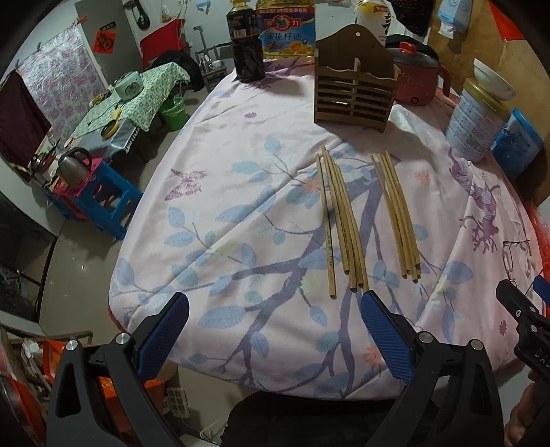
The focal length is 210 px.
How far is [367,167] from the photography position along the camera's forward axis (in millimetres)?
303

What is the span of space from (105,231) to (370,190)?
1691 millimetres

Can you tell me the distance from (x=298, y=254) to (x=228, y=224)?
0.10 metres

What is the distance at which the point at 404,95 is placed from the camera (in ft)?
1.18

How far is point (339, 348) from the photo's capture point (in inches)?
7.62

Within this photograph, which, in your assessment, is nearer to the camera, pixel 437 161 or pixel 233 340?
pixel 233 340

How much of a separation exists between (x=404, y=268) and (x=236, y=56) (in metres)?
0.58

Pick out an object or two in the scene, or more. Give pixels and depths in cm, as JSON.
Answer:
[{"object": "far-edge wooden holder", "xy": [354, 93], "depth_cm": 28.0}, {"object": "loose chopsticks", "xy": [343, 219], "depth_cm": 26.1}]

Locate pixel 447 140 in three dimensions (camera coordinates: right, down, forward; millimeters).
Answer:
(393, -215, 332)

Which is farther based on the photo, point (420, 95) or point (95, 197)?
point (95, 197)

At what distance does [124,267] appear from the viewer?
0.797 feet

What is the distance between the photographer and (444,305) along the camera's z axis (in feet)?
0.66

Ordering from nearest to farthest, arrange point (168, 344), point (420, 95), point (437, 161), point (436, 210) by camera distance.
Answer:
point (168, 344) → point (436, 210) → point (437, 161) → point (420, 95)

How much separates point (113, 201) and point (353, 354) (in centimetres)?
182.1

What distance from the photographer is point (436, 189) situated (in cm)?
27.7

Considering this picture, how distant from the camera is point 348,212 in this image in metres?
0.27

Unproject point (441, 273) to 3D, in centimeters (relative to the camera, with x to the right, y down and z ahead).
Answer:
(22.5, 5.4, 22.0)

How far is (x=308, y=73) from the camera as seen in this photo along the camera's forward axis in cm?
45.0
